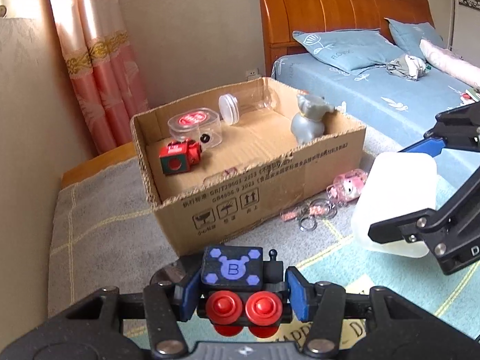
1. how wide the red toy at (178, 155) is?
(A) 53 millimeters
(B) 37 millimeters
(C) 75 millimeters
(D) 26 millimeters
(A)
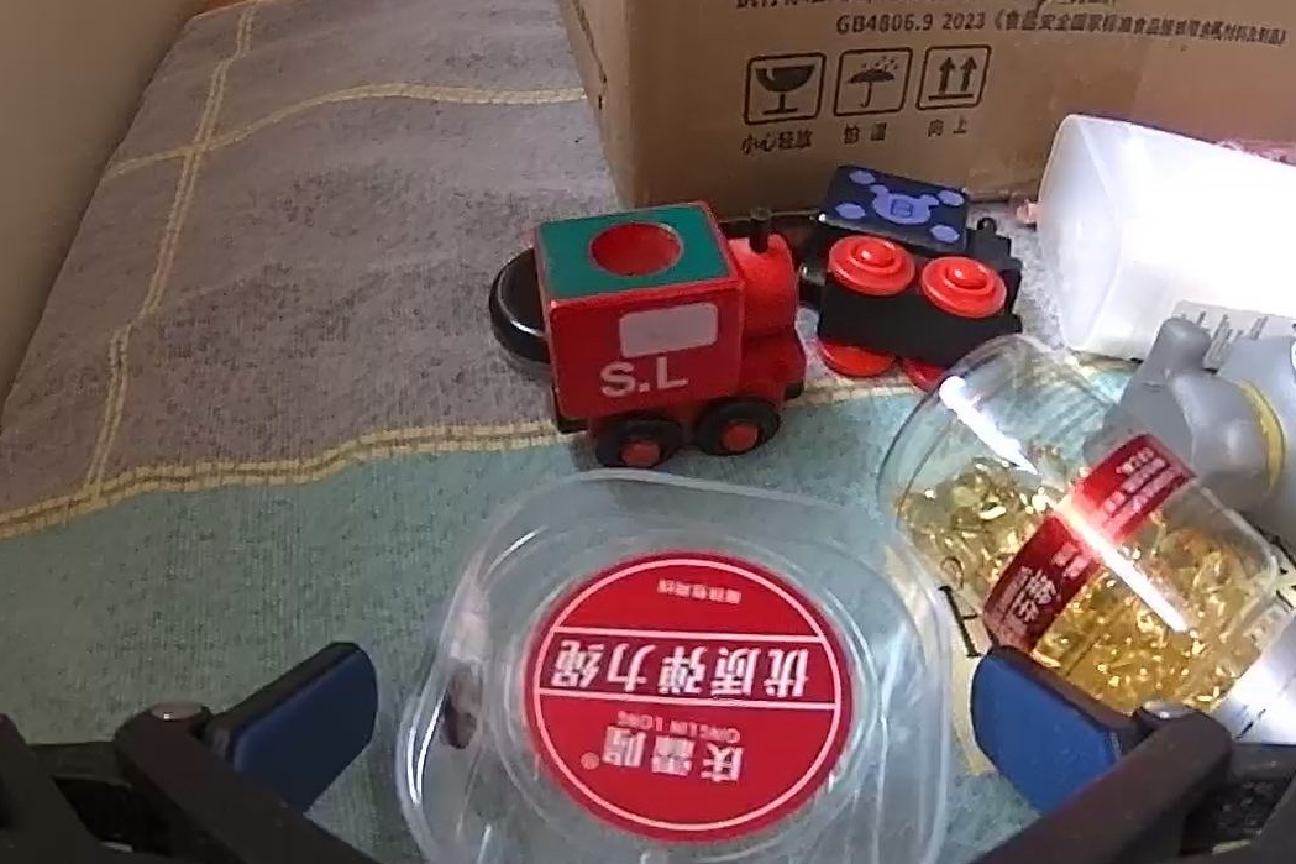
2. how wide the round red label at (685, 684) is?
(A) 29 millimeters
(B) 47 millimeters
(B)
